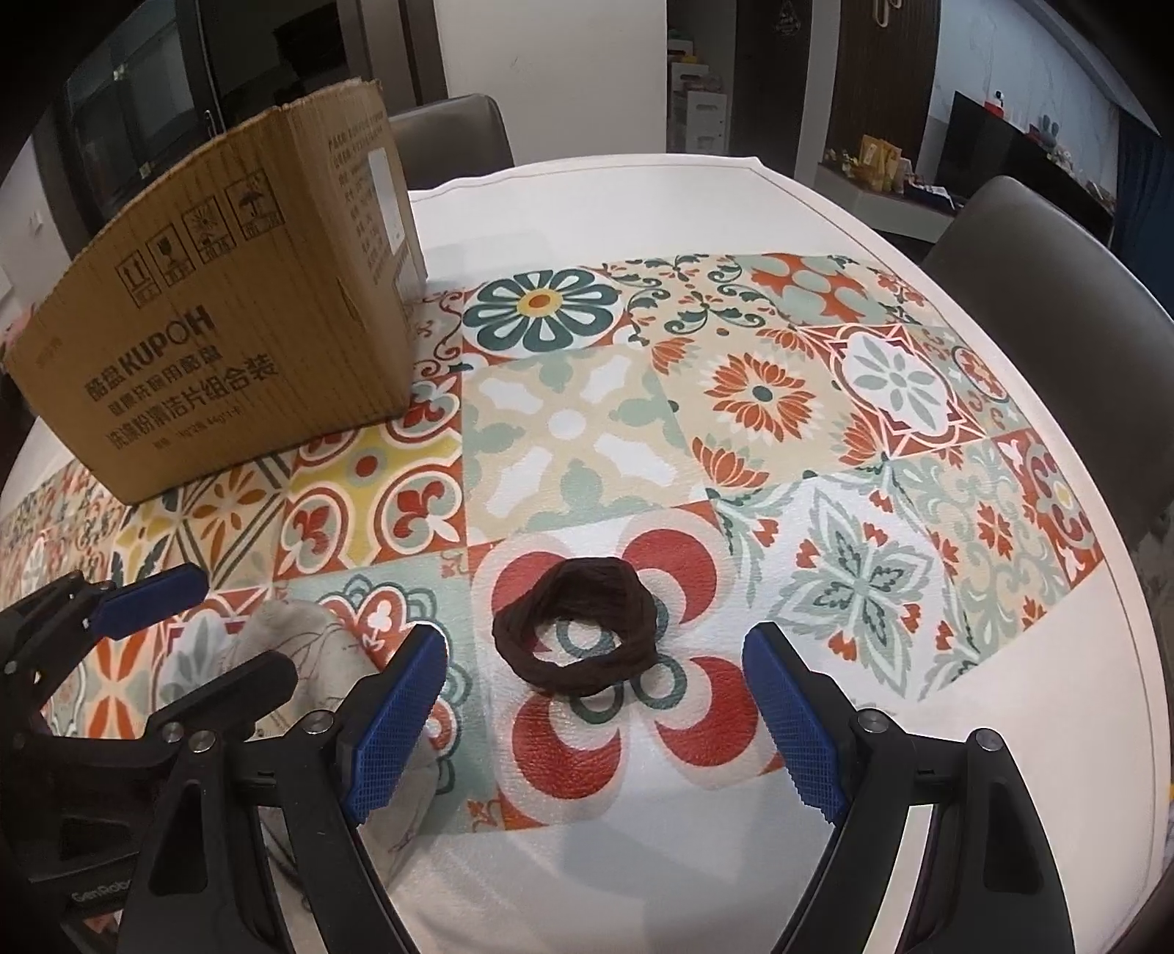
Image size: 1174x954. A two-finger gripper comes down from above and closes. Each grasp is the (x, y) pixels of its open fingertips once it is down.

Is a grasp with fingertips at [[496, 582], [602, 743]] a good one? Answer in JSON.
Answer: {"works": true}

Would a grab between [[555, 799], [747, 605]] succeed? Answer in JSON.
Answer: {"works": false, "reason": "slips"}

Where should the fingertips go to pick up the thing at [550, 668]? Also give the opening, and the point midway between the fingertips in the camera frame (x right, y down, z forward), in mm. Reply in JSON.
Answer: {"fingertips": [[470, 663], [682, 602]], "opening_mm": 70, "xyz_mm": [-6, 40, 137]}

